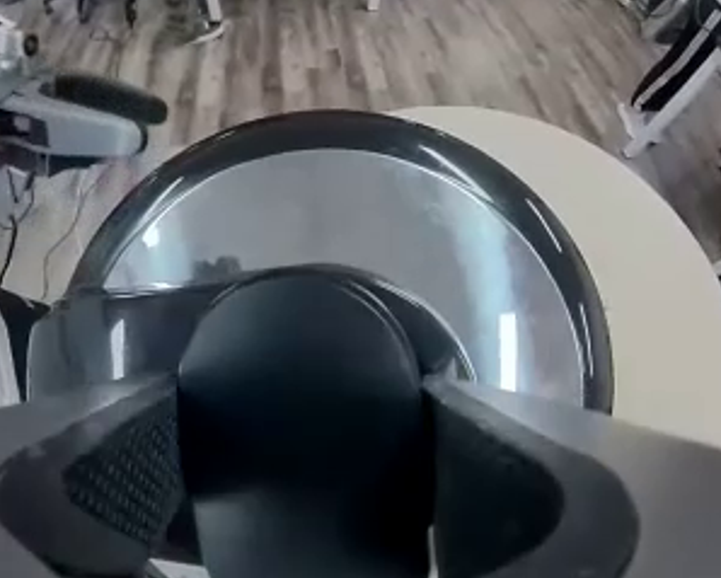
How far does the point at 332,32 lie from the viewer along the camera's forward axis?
5.416 ft

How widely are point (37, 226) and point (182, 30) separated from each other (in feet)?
4.031

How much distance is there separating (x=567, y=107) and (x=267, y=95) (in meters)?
1.605

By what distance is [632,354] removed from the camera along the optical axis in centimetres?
51.6

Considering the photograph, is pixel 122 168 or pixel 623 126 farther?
pixel 623 126

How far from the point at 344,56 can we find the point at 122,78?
117.0 centimetres

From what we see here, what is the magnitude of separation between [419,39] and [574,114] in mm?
951

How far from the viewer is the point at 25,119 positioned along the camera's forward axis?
16.3 centimetres

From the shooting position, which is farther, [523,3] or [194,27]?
[523,3]

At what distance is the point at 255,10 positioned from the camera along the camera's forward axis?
5.349 feet

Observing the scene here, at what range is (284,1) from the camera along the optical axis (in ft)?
5.546

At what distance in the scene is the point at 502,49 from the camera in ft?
5.889

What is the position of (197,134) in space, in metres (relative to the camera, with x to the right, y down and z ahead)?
(-0.697, -0.647, 1.357)

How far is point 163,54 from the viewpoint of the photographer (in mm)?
1451

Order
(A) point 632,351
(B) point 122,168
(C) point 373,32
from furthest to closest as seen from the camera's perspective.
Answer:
(C) point 373,32
(B) point 122,168
(A) point 632,351

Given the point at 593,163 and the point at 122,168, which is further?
the point at 122,168

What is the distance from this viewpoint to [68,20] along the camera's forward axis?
4.672 ft

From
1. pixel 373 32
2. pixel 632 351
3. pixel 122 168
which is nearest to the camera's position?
pixel 632 351

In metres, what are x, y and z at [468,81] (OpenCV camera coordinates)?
(0.591, -1.044, 1.671)

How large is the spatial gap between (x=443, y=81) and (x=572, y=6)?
1710mm

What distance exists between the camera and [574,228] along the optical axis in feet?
1.836

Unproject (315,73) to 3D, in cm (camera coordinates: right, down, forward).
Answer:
(-19.8, -103.4, 154.7)

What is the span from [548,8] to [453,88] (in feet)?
4.609
